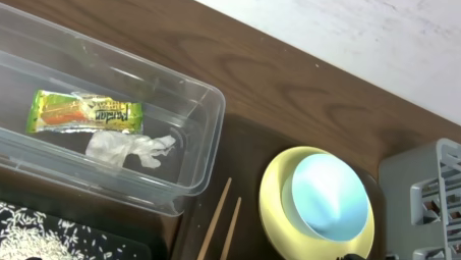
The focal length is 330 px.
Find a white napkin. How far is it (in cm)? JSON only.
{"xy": [111, 145], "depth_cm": 39.0}
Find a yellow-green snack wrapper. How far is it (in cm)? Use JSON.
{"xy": [77, 111], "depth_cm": 40.8}
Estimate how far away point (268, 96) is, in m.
0.534
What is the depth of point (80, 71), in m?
0.418
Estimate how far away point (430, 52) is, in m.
0.532
